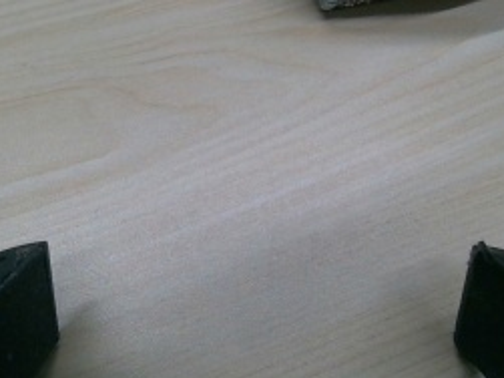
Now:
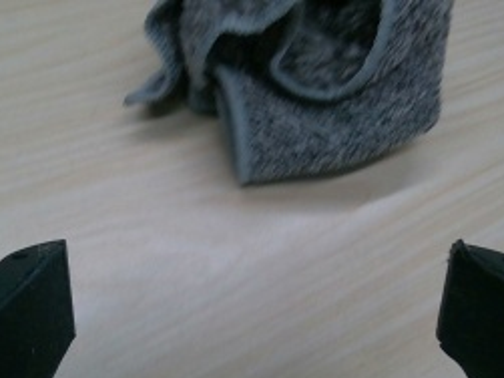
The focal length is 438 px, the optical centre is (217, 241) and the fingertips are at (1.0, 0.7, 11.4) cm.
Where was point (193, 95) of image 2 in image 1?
out of view
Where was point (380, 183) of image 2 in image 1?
[489, 18]
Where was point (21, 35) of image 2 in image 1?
out of view
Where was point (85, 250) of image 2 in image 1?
[152, 74]
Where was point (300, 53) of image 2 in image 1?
out of view
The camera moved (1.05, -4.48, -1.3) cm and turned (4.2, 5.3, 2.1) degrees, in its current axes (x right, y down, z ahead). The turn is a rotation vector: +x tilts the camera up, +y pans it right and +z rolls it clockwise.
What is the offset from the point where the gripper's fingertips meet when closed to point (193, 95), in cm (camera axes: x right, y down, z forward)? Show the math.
Match in image 1: out of view, so can't triangulate
Depth by eye ≈ 17.8 cm
Right of the camera = (x - centre x) × depth / focal length = (193 - 217) × 17.8 / 438 = -1.0 cm
Down from the camera = (y - centre y) × depth / focal length = (95 - 241) × 17.8 / 438 = -5.9 cm
From the fingertips = (right, down, depth) - fingertips = (-1.0, -5.9, 17.8) - (1.0, 0.7, 11.4) = (-2.0, -6.6, 6.4) cm
Is that point where the fingertips would close? no
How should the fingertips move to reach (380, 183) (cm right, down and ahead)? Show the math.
Match in image 1: (489, 18)
Lens distortion: small
Corrected for the turn = (489, 18) rotated by (-4.2, -5.3, -2.1) degrees = (421, 58)
Parallax in y = 58 - 183 = -125 px
Pixels from centre = 58 - 241 = -183 px
Depth = (focal length × move down - pixels from centre × move ahead) / parallax = (438 × (-4.48) - (-183) × (-1.3)) / (-125) = (-1962.24 - 237.9) / (-125) = -2200.14 / (-125) = 17.6 cm
Right of the camera = (x - centre x) × depth / focal length = (380 - 217) × 17.6 / 438 = 6.5 cm
Down from the camera = (y - centre y) × depth / focal length = (183 - 241) × 17.6 / 438 = -2.3 cm
From the fingertips = (right, down, depth) - fingertips = (6.5, -2.3, 17.6) - (1.0, 0.7, 11.4) = (5.5, -3.0, 6.2) cm
Is that point where the fingertips would close? no
